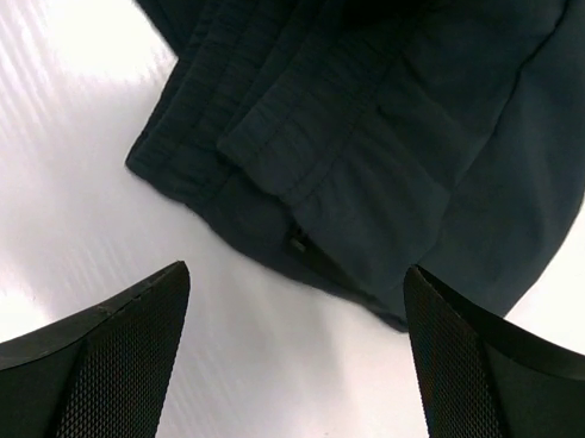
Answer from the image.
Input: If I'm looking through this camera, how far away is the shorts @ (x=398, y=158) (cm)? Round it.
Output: Looks like 20 cm.
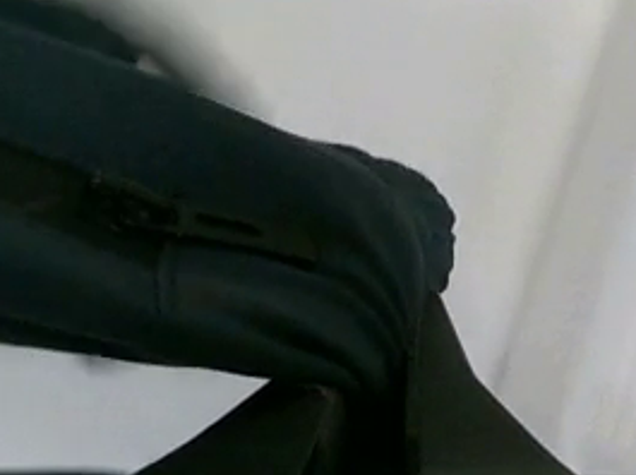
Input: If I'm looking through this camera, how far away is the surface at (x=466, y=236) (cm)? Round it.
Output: Looks like 45 cm.
